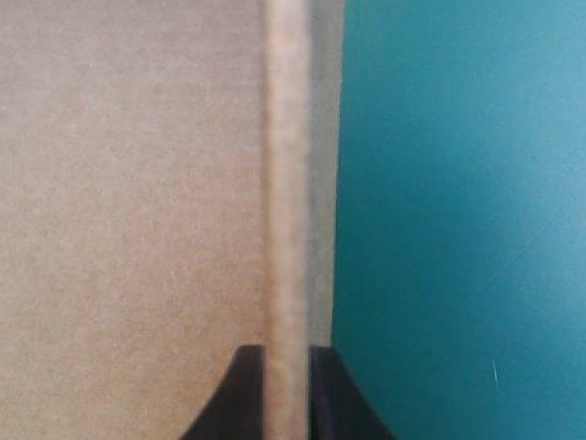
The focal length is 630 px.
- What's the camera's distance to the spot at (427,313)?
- about 28.8 cm
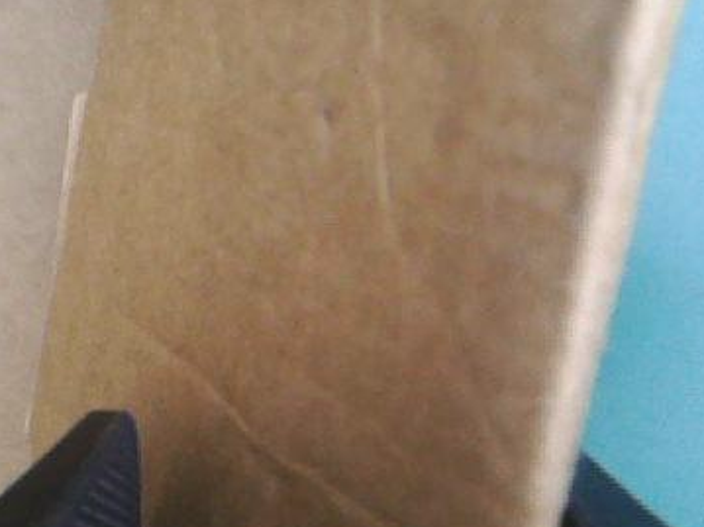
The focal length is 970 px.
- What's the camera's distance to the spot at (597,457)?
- about 18.7 cm
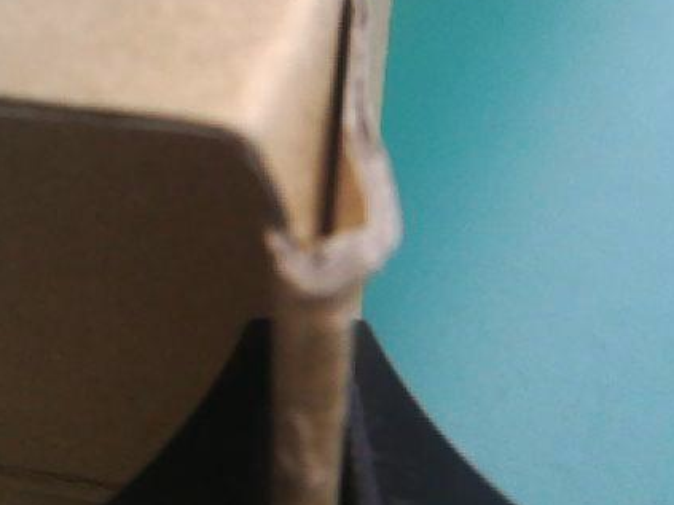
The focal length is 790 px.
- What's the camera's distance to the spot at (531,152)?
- about 29.7 cm
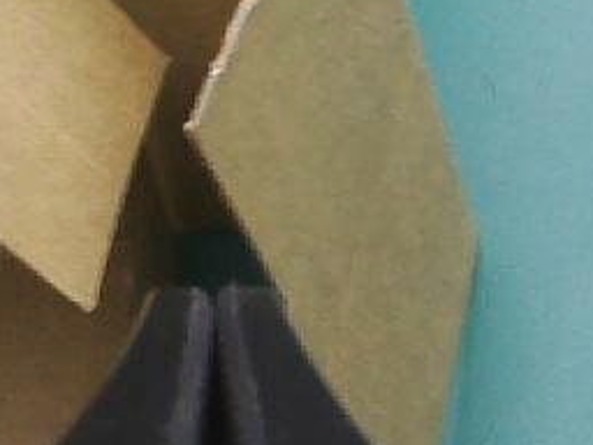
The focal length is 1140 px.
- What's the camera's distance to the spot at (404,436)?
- about 32.8 cm
